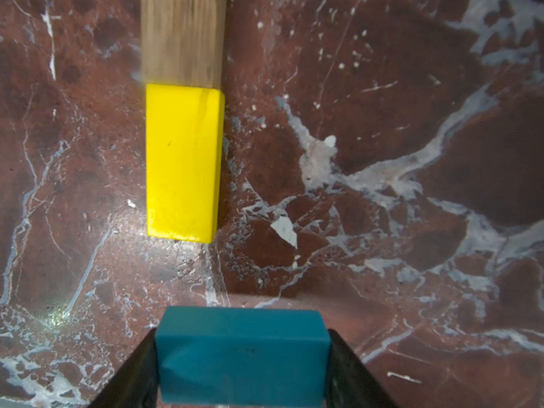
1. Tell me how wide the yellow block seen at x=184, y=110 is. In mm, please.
31 millimetres
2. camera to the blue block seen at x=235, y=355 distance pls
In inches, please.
3.3 inches
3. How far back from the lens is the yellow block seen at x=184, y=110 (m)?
0.098 metres
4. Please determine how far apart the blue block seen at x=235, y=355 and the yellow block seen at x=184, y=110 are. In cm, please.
8.6 centimetres
